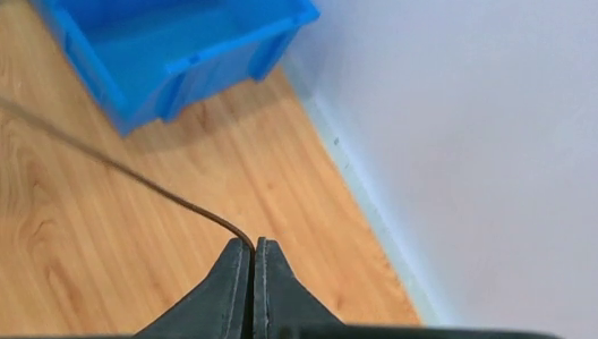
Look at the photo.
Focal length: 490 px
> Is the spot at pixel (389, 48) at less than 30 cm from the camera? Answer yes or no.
No.
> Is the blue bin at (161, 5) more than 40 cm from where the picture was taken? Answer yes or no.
Yes.
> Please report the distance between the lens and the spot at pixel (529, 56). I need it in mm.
432 mm.
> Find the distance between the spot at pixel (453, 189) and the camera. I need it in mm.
527 mm.
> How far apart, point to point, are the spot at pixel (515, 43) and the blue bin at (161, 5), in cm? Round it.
39 cm.
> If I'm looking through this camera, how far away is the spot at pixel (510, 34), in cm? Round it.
44 cm.
